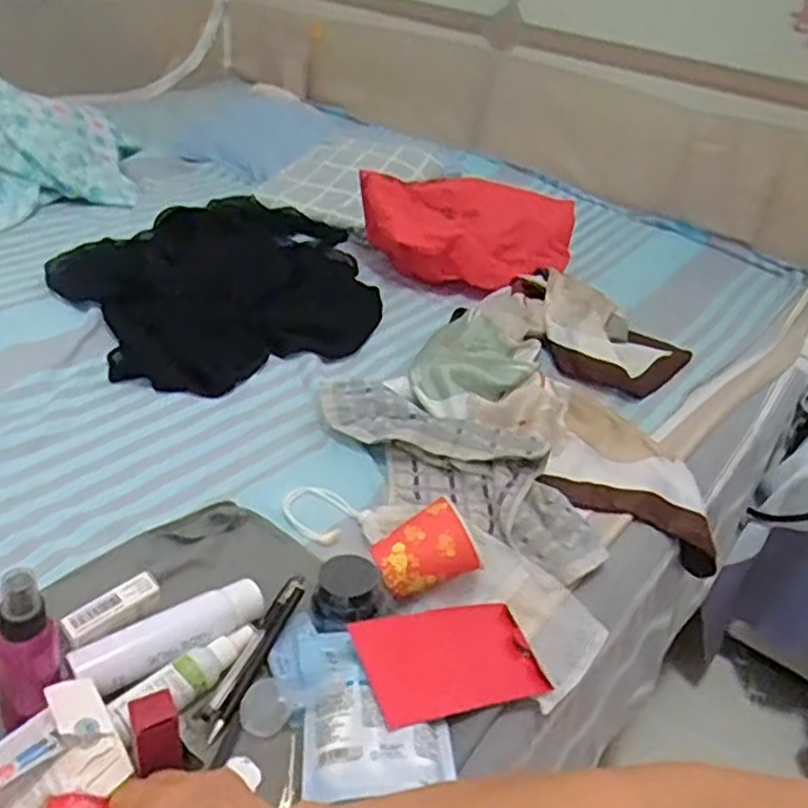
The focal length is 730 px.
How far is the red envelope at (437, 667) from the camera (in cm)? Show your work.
Edges: (367, 679), (527, 642)
Real span ~ 12.9 cm
Span in the image = sqrt((527 - 367)**2 + (679 - 642)**2) = 164 px
Distance from the camera = focal length * real span / span in the image = 730 * 12.9 / 164 = 57.4 cm
